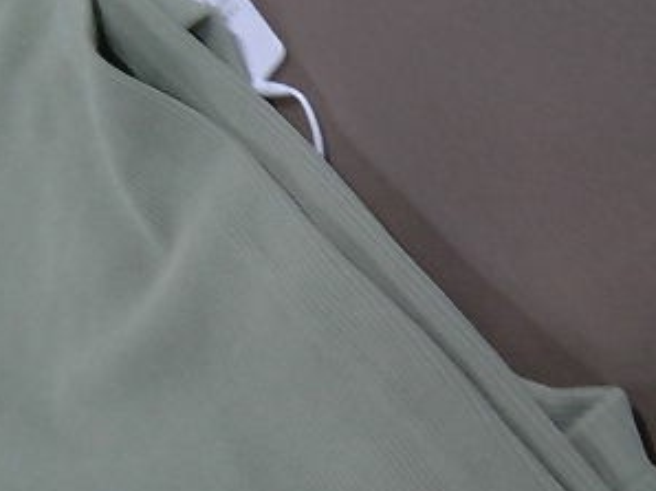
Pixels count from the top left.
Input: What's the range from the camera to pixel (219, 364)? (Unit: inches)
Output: about 11.4 in
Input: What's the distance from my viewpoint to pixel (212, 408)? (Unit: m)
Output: about 0.291 m
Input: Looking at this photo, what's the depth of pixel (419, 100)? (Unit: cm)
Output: about 26.3 cm
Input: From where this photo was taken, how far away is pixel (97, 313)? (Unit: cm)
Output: about 32.1 cm
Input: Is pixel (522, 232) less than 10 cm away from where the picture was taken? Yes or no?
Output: no
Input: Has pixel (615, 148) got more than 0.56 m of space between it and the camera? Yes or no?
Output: no
